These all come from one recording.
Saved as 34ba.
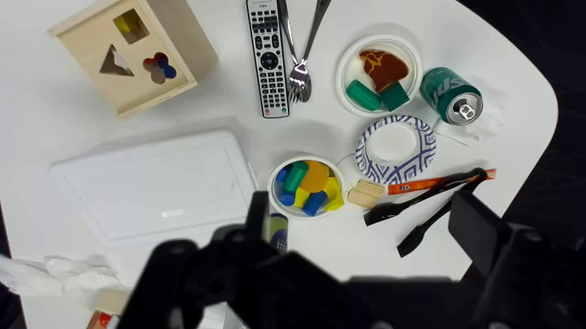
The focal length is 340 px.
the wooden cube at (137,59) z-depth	0.45 meters
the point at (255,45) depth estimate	0.56 meters
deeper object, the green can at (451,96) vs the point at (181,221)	The point at (181,221)
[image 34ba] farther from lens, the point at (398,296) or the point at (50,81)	The point at (50,81)
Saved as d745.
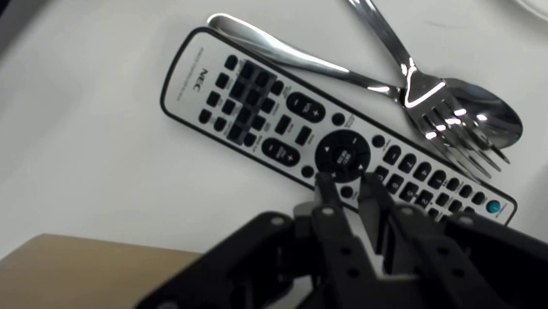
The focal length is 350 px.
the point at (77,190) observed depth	0.22 meters
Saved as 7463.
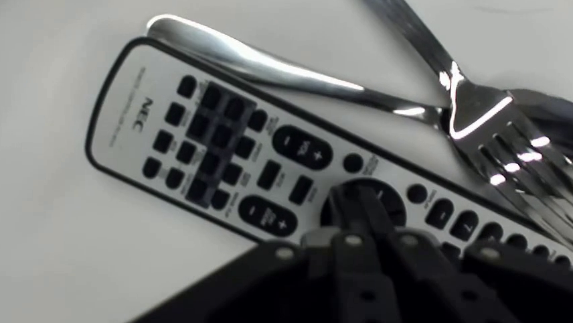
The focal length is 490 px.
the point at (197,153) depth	0.18 meters
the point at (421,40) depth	0.19 meters
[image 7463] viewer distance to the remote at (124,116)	0.19 meters
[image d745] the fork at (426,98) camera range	0.20 meters
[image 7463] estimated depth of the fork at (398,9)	0.19 meters
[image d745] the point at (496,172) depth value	0.22 meters
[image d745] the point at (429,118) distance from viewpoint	0.20 meters
